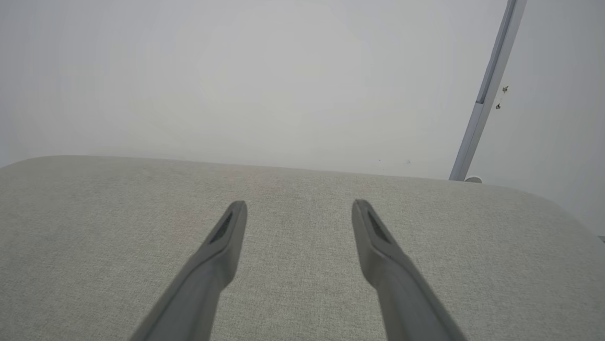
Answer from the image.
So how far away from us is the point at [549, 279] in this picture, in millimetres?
261 millimetres.
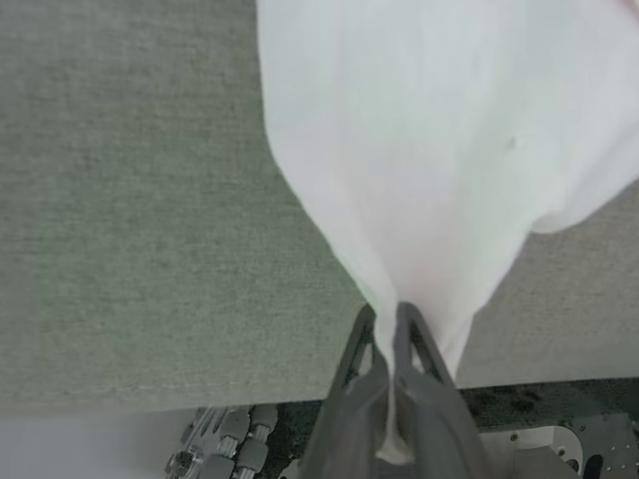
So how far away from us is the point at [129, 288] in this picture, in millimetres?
124 millimetres.
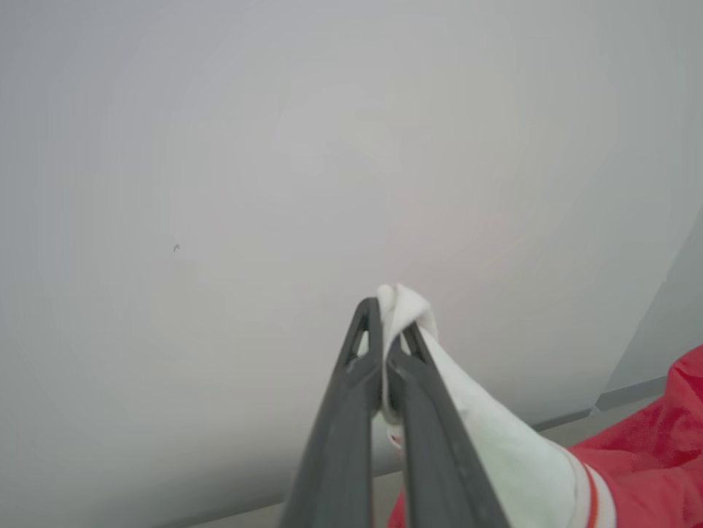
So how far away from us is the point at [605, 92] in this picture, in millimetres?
431 millimetres.
